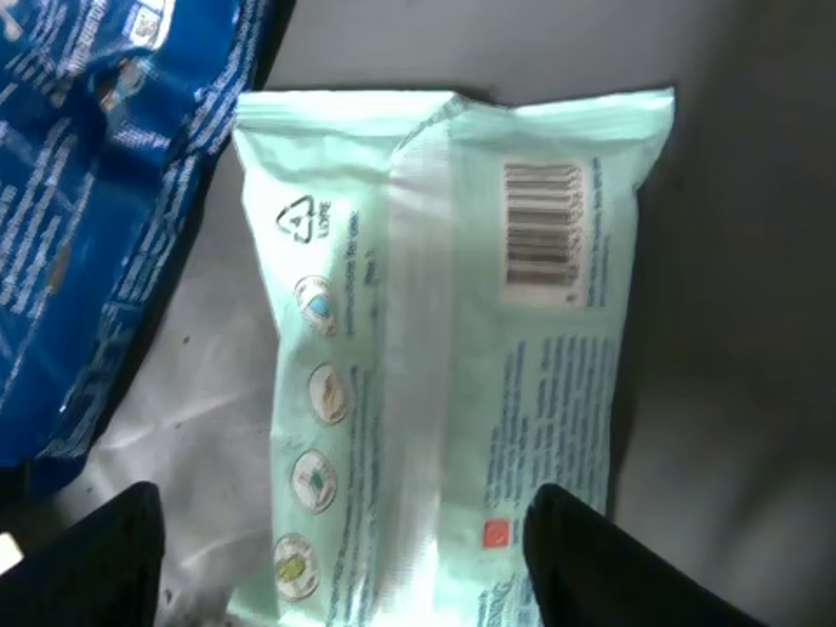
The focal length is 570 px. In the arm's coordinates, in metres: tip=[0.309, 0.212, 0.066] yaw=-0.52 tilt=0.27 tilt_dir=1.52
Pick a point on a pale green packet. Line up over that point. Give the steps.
Pale green packet: at (441, 349)
Going straight down, the gripper lands at: (346, 469)
Offset right in the image ≈ 0.017 m
Offset up in the image ≈ 0.025 m
Image right, in the arm's axes = (cos(yaw), sin(yaw)) = (cos(-0.52), sin(-0.52)) = (0.868, -0.497)
Image up, in the arm's axes = (-sin(yaw), cos(yaw)) = (0.497, 0.868)
Move = offset right × image right + offset up × image up = 0.017 × (0.868, -0.497) + 0.025 × (0.497, 0.868) = (0.027, 0.013) m
New position = tip + move = (0.309, 0.212) + (0.027, 0.013) = (0.336, 0.225) m
Distance to move = √(0.027² + 0.013²) = 0.030 m
Lined up to begin with (within 0.02 m)? 0.030 ≥ 0.02, so no
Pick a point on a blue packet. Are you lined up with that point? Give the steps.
Blue packet: at (40, 244)
Going straight down, the gripper lands at: (346, 469)
Offset right in the image ≈ -0.063 m
Offset up in the image ≈ 0.042 m
Image right, in the arm's axes = (cos(yaw), sin(yaw)) = (cos(-0.52), sin(-0.52)) = (0.868, -0.497)
Image up, in the arm's axes = (-sin(yaw), cos(yaw)) = (0.497, 0.868)
Move = offset right × image right + offset up × image up = -0.063 × (0.868, -0.497) + 0.042 × (0.497, 0.868) = (-0.034, 0.068) m
New position = tip + move = (0.309, 0.212) + (-0.034, 0.068) = (0.275, 0.280) m
Distance to move = √((-0.034)² + 0.068²) = 0.076 m
Lined up (within 0.02 m)? 0.076 ≥ 0.02, so no
